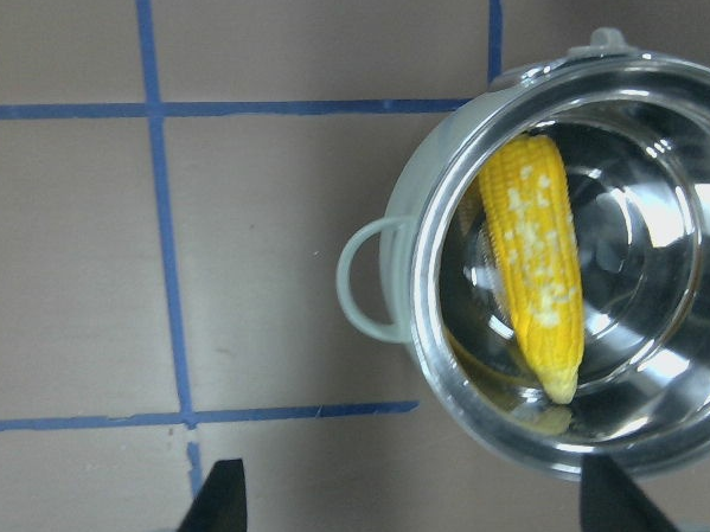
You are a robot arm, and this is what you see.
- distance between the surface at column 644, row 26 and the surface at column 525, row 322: 24.3 cm
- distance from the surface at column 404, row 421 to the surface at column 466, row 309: 12.4 cm
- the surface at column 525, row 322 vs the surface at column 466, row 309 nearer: the surface at column 525, row 322
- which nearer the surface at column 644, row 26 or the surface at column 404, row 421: the surface at column 644, row 26
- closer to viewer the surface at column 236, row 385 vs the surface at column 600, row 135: the surface at column 600, row 135
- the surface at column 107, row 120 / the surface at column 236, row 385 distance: 23.1 cm
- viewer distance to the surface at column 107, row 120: 41.2 cm
